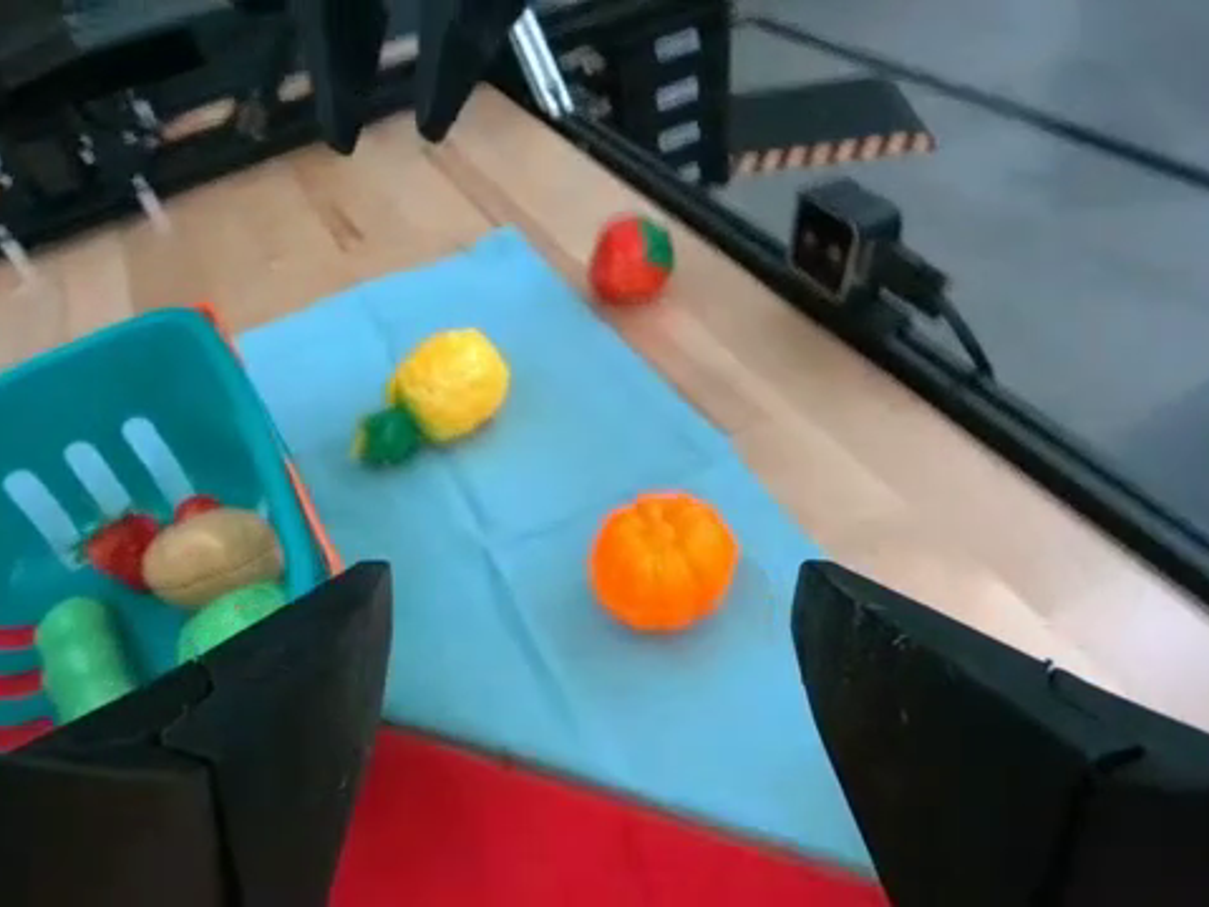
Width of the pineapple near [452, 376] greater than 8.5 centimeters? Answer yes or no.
no
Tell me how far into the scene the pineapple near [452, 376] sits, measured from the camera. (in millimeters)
~371 millimeters
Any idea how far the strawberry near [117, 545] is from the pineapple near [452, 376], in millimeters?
~161 millimeters
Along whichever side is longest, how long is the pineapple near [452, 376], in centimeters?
~8.1 centimeters
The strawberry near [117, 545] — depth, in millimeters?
~346 millimeters
